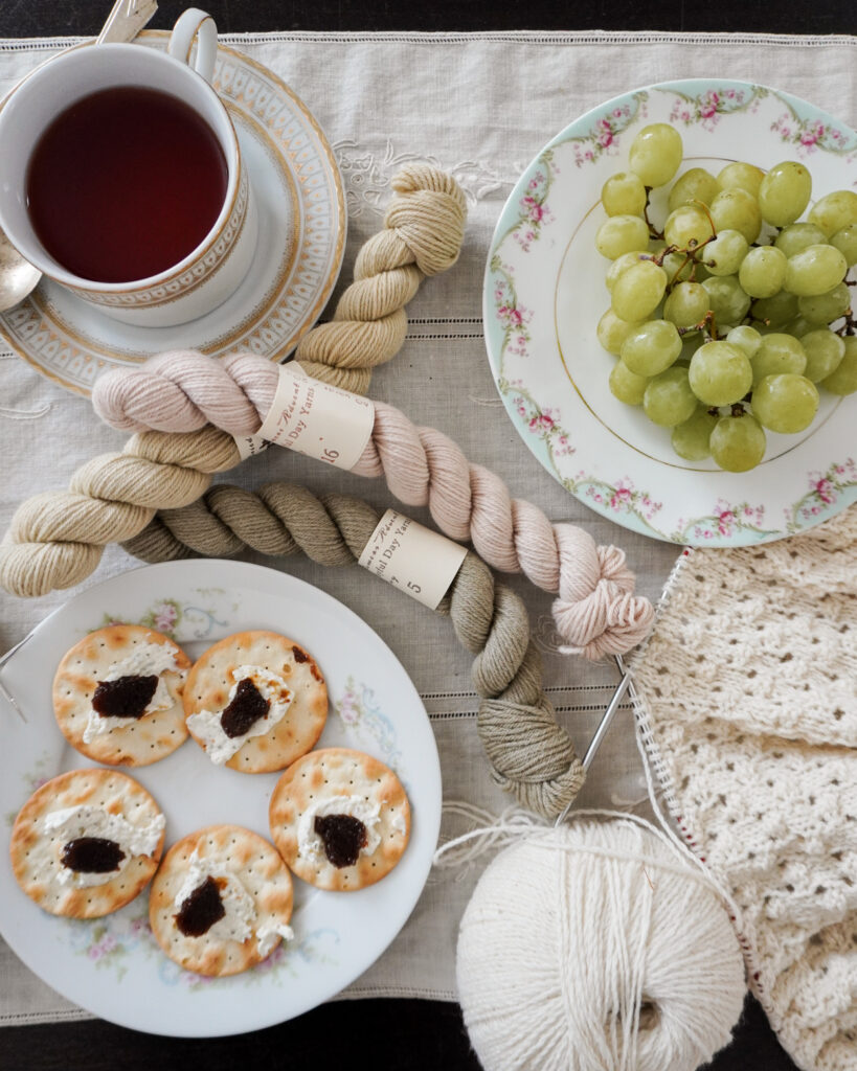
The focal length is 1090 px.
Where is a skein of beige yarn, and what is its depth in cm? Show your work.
Pixel: (389, 279)
Edge pixels: (329, 383), (449, 175)
Apparent size = √((449 − 329)² + (383 − 175)²) = 240 px
Physical size ≈ 9.7 cm
Distance from the camera = focal length × physical size / apparent size = 1090 × 9.7 / 240 = 44.1 cm
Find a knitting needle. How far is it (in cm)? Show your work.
Pixel: (603, 725)
Edge pixels: (560, 823), (627, 667)
Apparent size = √((627 − 560)² + (823 − 667)²) = 170 px
Physical size ≈ 7.2 cm
Distance from the camera = focal length × physical size / apparent size = 1090 × 7.2 / 170 = 46.2 cm
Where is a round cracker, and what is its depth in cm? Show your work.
Pixel: (48, 844)
Edge pixels: (43, 908), (120, 773)
Apparent size = √((120 − 43)² + (908 − 773)²) = 155 px
Physical size ≈ 6.3 cm
Distance from the camera = focal length × physical size / apparent size = 1090 × 6.3 / 155 = 44.3 cm
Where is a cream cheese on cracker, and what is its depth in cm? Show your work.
Pixel: (98, 828)
Edge pixels: (46, 841), (160, 837)
Apparent size = √((160 − 46)² + (841 − 837)²) = 114 px
Physical size ≈ 4.6 cm
Distance from the camera = focal length × physical size / apparent size = 1090 × 4.6 / 114 = 44.0 cm
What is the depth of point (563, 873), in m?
0.429
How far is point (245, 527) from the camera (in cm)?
44.4
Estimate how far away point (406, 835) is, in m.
0.445
